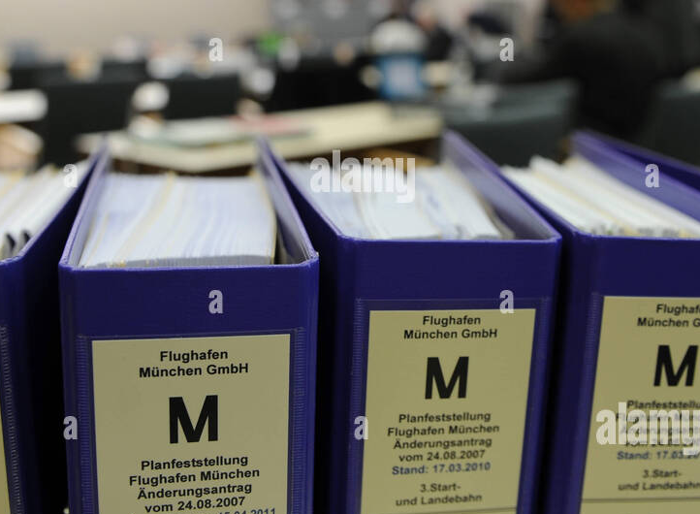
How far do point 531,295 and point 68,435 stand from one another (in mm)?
316

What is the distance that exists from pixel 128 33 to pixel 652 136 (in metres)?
8.94

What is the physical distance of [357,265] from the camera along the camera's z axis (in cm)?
50

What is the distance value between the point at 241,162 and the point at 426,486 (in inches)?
71.7

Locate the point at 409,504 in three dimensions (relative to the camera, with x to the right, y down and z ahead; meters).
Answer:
(0.04, 0.18, 0.56)

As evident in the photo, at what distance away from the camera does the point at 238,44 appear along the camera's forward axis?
33.2 feet

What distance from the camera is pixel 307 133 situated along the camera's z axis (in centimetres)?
252

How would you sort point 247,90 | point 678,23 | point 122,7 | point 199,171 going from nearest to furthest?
point 199,171, point 678,23, point 247,90, point 122,7

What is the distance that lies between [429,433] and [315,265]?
6.2 inches

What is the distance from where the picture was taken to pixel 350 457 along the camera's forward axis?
546mm

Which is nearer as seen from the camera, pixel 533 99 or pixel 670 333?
pixel 670 333

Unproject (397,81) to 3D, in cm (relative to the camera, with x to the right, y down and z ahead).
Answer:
(19, -70, 306)

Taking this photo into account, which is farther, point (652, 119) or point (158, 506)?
point (652, 119)

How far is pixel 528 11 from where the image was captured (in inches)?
399

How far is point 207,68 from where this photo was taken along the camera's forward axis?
5859 mm

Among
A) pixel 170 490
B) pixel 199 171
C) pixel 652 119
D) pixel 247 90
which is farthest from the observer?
pixel 247 90

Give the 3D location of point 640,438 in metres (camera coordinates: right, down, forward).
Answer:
(0.21, 0.13, 0.56)

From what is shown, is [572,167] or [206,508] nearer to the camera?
[206,508]

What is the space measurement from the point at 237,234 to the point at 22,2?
1002cm

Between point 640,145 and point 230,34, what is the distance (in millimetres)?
9051

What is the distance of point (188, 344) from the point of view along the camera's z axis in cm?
48

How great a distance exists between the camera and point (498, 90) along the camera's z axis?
121 inches

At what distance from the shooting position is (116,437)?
19.5 inches
